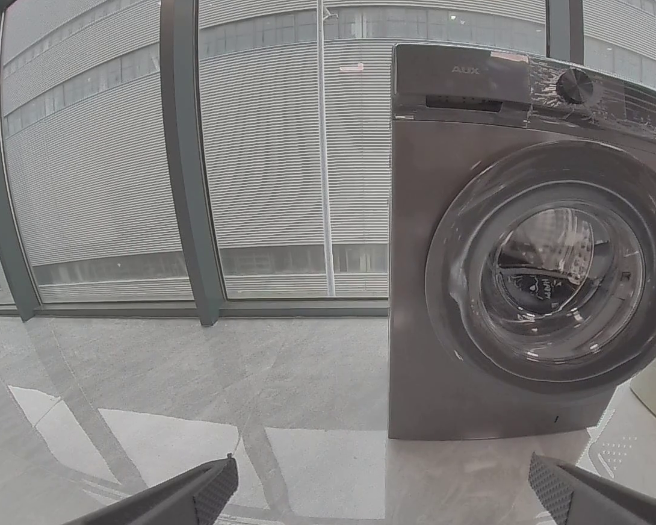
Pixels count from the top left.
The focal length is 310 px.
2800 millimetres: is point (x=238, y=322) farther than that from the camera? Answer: No.
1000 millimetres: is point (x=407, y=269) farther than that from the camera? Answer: No.
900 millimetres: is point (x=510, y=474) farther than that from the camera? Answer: No.
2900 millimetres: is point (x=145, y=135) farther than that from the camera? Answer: No.
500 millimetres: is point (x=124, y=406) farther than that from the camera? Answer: Yes.
